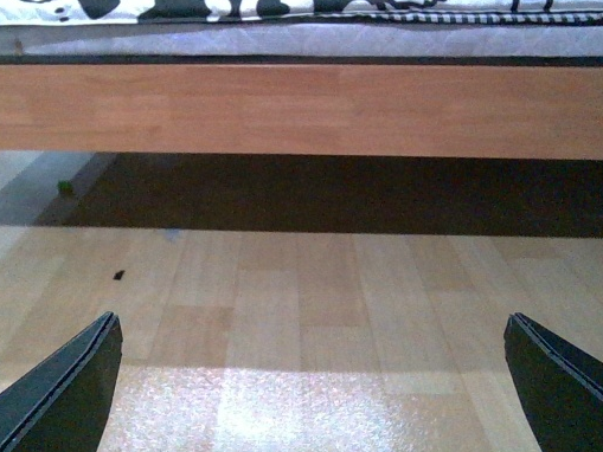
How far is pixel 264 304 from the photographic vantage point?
3.022 feet

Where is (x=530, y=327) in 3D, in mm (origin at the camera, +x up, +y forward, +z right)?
(-20, 97, 46)

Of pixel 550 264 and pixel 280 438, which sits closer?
pixel 280 438

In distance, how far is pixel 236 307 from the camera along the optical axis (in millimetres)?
910

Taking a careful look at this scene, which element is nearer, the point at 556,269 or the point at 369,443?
the point at 369,443

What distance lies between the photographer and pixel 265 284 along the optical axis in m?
0.97

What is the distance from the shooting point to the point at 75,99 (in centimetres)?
81.2

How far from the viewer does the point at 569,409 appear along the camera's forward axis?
8.6cm

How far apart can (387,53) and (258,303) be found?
0.52 m

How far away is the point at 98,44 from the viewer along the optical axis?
818 mm

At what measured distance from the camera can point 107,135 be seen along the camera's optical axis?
83.3cm

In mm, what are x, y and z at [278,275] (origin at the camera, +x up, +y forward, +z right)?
(-104, 996, -49)

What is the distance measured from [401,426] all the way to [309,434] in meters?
0.13

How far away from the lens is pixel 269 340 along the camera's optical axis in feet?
2.76

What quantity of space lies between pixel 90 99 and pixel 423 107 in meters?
0.59

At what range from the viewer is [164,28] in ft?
2.67

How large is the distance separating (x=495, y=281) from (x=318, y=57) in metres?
0.58

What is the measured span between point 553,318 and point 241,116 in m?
0.69

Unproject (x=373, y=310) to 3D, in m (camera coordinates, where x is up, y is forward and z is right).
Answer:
(-0.163, 0.918, 0.138)

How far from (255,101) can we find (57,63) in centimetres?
36.3
